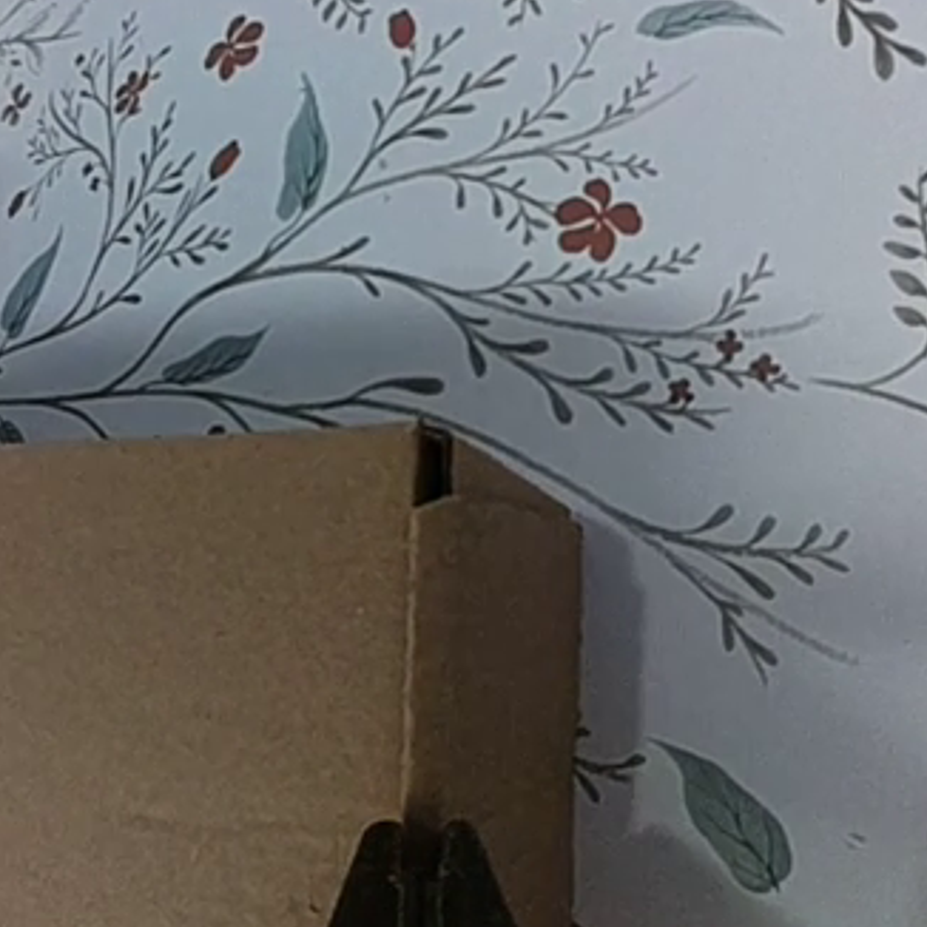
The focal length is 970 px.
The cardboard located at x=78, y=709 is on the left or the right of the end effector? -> Left
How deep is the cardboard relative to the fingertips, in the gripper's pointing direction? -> 1.0 in
